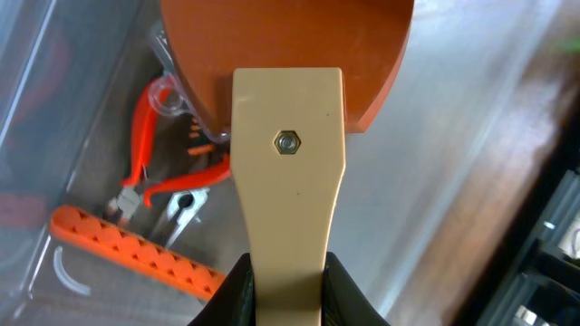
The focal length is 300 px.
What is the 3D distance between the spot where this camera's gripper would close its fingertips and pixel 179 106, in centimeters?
12.0

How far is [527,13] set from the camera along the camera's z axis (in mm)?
263

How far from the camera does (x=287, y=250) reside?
0.079 m

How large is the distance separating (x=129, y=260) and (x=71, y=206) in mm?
48

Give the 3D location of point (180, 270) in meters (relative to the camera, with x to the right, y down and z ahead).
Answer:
(-0.076, 0.074, 0.203)

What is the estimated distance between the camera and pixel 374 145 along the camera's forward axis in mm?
247

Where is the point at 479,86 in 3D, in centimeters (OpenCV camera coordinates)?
(17.3, -7.1, 26.7)

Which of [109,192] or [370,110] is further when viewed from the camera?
[109,192]

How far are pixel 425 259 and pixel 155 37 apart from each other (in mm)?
308

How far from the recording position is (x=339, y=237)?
0.854 ft

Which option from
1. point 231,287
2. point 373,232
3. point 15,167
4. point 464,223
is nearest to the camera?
point 231,287

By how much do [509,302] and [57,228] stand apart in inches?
17.25

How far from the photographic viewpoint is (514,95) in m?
0.283

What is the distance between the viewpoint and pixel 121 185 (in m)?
0.189

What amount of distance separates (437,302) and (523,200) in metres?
0.151

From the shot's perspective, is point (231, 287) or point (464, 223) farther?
point (464, 223)

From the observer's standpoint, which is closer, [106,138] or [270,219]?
[270,219]

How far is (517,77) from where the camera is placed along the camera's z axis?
279mm

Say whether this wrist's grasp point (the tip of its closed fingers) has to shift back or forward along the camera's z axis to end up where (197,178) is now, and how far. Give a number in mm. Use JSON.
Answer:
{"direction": "forward", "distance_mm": 85}

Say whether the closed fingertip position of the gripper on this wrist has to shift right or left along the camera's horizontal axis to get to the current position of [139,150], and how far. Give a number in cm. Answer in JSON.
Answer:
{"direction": "left", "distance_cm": 9.0}

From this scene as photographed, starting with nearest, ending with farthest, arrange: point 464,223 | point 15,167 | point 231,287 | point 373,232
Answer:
point 231,287
point 15,167
point 373,232
point 464,223

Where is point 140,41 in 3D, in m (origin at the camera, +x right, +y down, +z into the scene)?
(-0.090, -0.073, 0.174)

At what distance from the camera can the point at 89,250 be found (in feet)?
0.581

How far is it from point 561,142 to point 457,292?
205 millimetres

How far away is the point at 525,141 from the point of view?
305 millimetres

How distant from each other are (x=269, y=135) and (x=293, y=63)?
0.022 metres

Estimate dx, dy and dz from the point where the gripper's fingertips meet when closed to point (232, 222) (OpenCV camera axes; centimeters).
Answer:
(-4.3, 1.1, 12.8)
